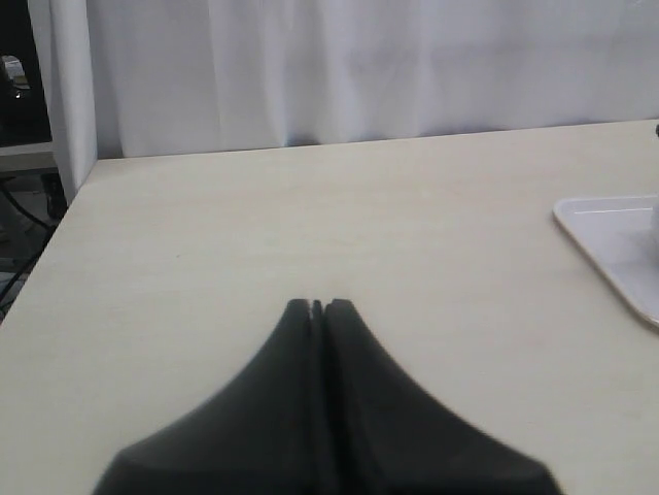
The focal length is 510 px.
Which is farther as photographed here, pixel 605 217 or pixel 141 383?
pixel 605 217

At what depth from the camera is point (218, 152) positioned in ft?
2.238

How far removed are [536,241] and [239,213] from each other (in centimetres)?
29.8

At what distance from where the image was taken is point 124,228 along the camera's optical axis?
1.735 ft

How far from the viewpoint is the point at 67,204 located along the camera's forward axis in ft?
2.195

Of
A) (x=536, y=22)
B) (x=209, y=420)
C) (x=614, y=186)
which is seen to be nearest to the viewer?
(x=209, y=420)

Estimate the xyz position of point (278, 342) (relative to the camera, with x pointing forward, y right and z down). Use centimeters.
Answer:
(9.3, -0.9, 2.2)

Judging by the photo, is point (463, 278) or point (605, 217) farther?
point (605, 217)

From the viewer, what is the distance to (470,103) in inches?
26.81

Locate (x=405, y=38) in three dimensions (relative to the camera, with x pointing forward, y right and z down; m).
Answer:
(0.625, 0.095, -0.228)

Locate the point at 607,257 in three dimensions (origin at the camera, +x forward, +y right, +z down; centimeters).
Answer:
(43.8, 23.9, 2.8)

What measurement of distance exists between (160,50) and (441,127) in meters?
0.375

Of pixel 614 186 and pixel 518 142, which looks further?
pixel 518 142

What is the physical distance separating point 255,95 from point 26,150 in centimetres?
32.8

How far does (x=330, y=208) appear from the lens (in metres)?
0.542

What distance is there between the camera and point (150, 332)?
0.397 m

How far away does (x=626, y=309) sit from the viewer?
0.385 metres

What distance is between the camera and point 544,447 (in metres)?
0.292

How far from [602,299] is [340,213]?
25.1 centimetres

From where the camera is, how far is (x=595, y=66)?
0.661m

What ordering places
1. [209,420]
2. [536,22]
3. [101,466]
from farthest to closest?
[536,22] → [101,466] → [209,420]

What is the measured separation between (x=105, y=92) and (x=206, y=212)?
9.13 inches

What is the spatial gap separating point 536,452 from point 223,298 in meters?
0.254
